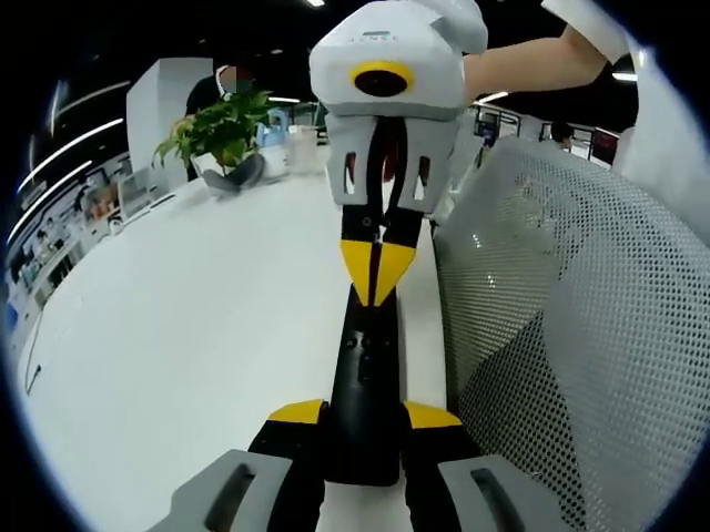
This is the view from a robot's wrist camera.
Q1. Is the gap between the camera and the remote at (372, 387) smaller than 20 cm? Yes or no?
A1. Yes.

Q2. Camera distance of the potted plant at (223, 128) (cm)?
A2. 41.2 cm.

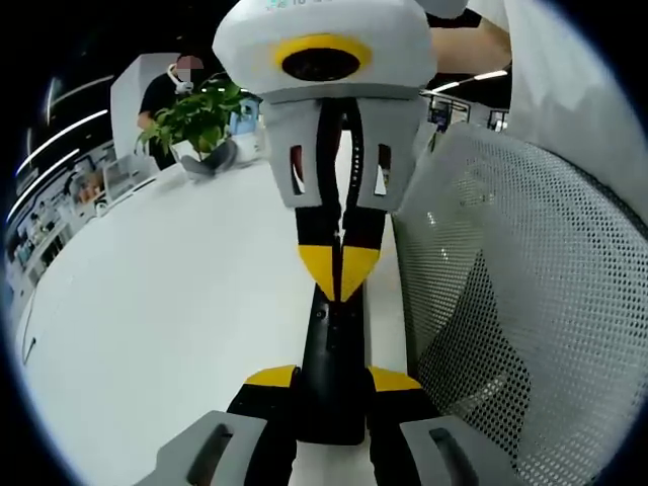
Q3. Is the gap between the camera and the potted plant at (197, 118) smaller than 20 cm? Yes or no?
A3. No.

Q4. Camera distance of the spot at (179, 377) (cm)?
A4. 10.8 cm.

